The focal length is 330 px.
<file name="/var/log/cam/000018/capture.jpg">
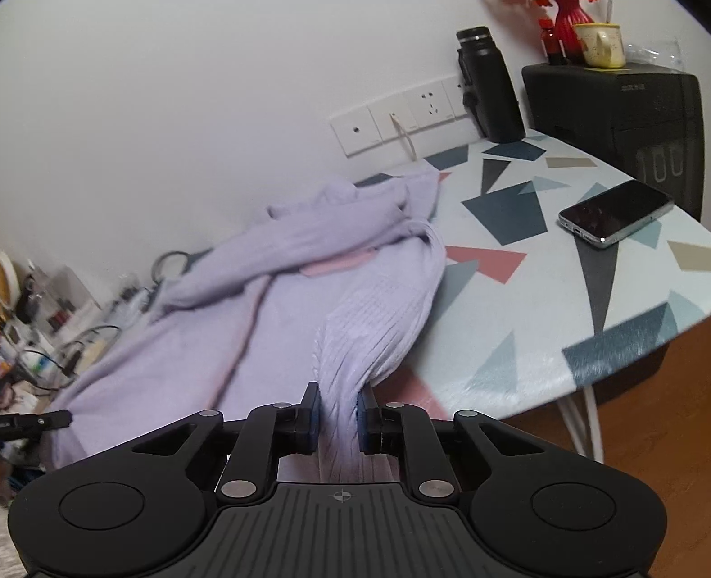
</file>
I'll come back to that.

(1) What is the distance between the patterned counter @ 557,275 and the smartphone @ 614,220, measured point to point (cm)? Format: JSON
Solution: {"answer_cm": 11.1}
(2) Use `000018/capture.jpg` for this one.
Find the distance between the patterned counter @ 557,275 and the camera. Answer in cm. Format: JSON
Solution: {"answer_cm": 28.5}
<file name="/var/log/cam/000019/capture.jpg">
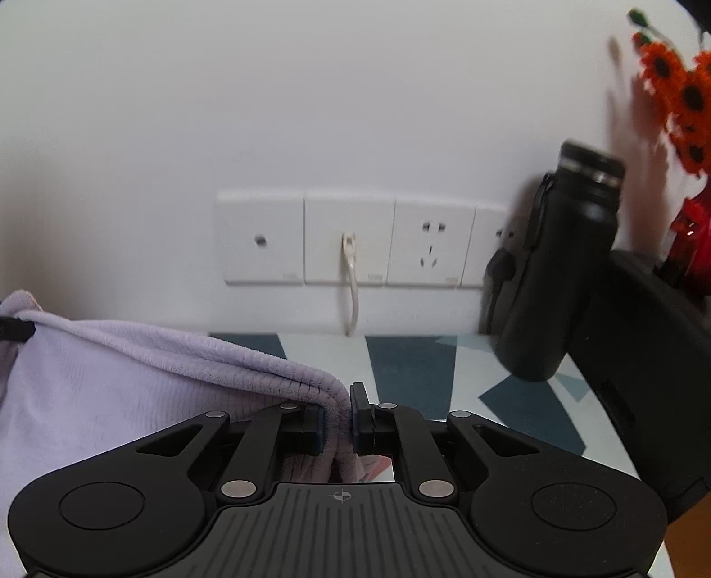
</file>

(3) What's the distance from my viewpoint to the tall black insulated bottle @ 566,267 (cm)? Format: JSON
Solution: {"answer_cm": 27.4}
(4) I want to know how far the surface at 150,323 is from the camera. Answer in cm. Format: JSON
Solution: {"answer_cm": 36.9}
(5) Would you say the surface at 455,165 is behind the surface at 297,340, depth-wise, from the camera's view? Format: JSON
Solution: {"answer": false}
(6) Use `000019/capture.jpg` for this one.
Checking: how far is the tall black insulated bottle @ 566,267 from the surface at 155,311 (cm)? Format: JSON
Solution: {"answer_cm": 45.3}
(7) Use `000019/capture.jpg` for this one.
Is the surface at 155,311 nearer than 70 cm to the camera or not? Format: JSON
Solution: {"answer": true}
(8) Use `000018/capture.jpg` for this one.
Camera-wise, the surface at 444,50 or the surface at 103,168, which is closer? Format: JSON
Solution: {"answer": "surface at 444,50"}
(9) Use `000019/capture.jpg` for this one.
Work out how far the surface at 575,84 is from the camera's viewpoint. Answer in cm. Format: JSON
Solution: {"answer_cm": 26.3}
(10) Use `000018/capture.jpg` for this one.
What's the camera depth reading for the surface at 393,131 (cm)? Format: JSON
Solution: {"answer_cm": 67.9}
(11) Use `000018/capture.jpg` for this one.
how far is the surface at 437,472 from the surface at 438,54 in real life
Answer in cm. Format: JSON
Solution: {"answer_cm": 77.1}
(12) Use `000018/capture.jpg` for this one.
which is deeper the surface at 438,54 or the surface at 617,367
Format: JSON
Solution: {"answer": "surface at 438,54"}
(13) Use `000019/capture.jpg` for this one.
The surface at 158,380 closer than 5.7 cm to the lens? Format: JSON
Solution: {"answer": false}
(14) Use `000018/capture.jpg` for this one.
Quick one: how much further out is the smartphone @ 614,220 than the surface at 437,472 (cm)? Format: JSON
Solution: {"answer_cm": 22.4}
